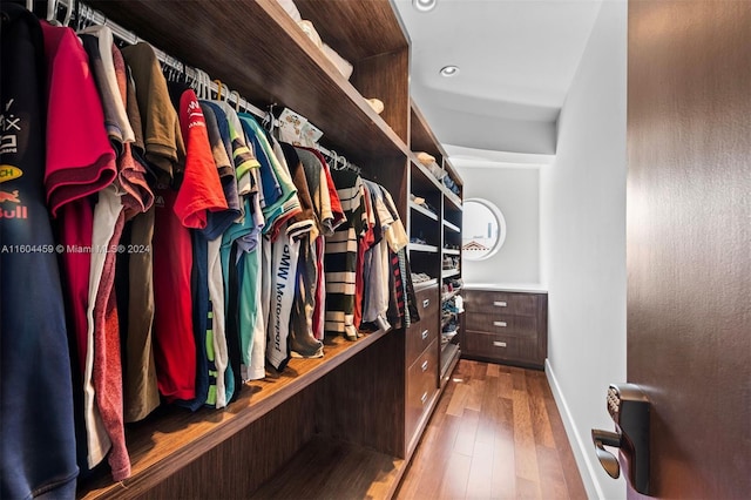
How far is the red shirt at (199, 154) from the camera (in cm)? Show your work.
Edges: (184, 90), (216, 212)
Actual size ≈ 22.4 cm
Apparent size = √((216 - 184)² + (212 - 90)²) = 126 px
Focal length ≈ 300 px
Distance from the camera = focal length · actual size / apparent size = 300 · 22.4 / 126 = 53.3 cm
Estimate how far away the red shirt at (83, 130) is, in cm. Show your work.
Edges: (52, 25), (54, 215)
Actual size ≈ 25.3 cm
Apparent size = √((54 - 52)² + (215 - 25)²) = 190 px
Distance from the camera = focal length · actual size / apparent size = 300 · 25.3 / 190 = 39.9 cm
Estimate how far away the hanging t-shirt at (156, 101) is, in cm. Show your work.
Edges: (140, 42), (172, 177)
Actual size ≈ 23.5 cm
Apparent size = √((172 - 140)² + (177 - 42)²) = 139 px
Distance from the camera = focal length · actual size / apparent size = 300 · 23.5 / 139 = 50.7 cm
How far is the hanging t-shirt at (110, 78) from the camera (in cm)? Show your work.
Edges: (93, 26), (127, 143)
Actual size ≈ 17.8 cm
Apparent size = √((127 - 93)² + (143 - 26)²) = 122 px
Distance from the camera = focal length · actual size / apparent size = 300 · 17.8 / 122 = 43.8 cm
